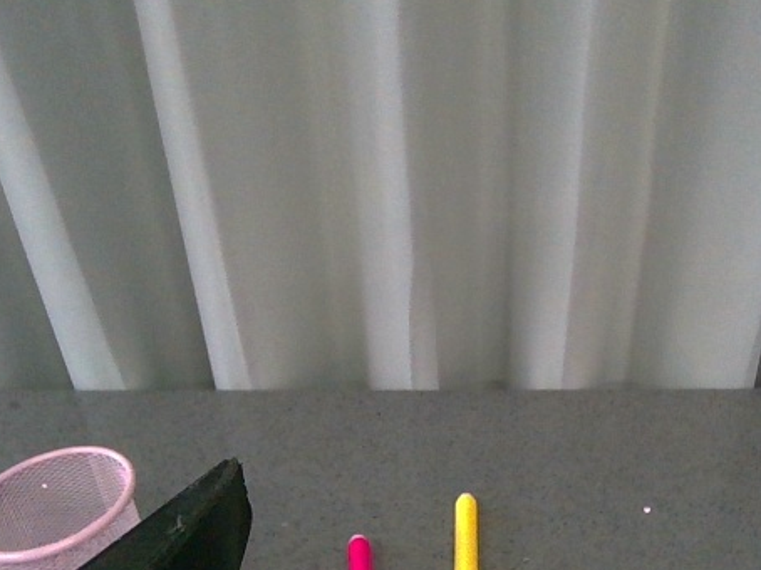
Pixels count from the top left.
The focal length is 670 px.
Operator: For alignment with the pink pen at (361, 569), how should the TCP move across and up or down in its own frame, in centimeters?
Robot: left: 7.1, down: 28.0
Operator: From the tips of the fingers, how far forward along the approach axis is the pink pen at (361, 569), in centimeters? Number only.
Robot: 22.3
